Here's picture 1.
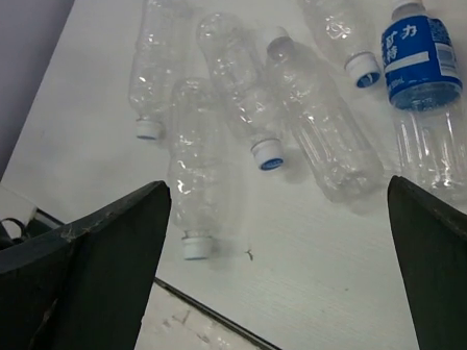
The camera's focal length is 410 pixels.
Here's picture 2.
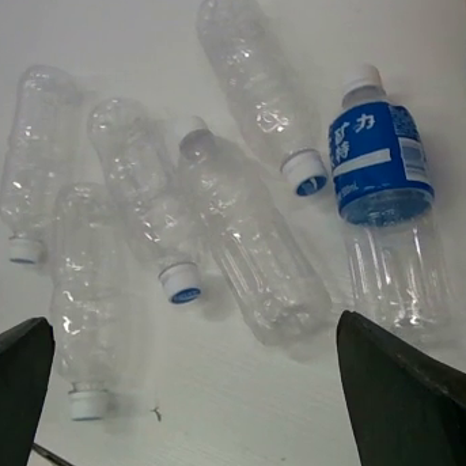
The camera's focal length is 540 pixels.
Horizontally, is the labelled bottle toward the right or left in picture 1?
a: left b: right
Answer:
b
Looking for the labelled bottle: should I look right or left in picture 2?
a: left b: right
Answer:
b
